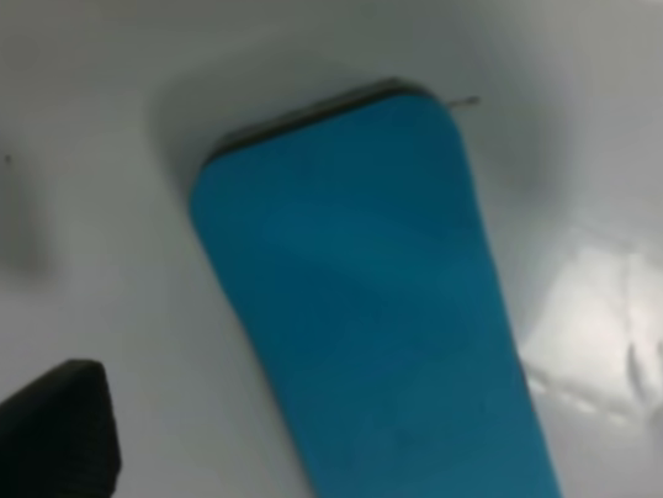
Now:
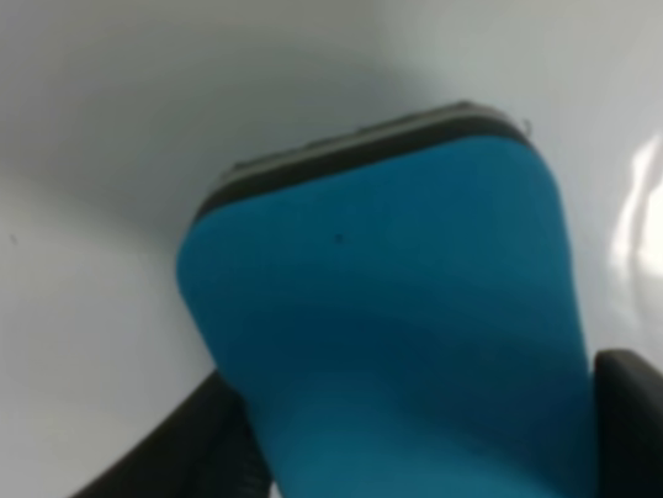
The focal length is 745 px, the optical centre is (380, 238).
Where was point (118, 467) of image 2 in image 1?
on the gripper
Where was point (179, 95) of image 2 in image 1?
[208, 20]
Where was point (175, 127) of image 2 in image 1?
[199, 53]
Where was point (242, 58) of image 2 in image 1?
out of view
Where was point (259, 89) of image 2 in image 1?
[289, 25]
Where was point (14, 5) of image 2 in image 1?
out of view
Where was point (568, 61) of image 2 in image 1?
[587, 39]
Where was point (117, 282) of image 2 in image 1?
[109, 213]
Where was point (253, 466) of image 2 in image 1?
on the gripper
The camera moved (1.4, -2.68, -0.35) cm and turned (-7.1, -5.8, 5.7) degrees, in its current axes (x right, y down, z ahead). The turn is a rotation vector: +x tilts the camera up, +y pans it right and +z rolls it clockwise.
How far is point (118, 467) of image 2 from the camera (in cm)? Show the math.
In image 1: it moves with the camera, so can't triangulate
Estimated depth ≈ 8.9 cm
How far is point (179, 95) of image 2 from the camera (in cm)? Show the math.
In image 1: (208, 20)
Lens distortion: small
Corrected for the turn = (208, 20) rotated by (7.1, 5.8, -5.7) degrees = (254, -64)
Shift in y = -64 - 95 = -159 px
Pixels from centre = -64 - 238 = -302 px
Depth = (focal length × move down - pixels from centre × move ahead) / shift = (745 × (-2.68) - (-302) × (-0.35)) / (-159) = (-1996.6 - 105.7) / (-159) = -2102.3 / (-159) = 13.2 cm
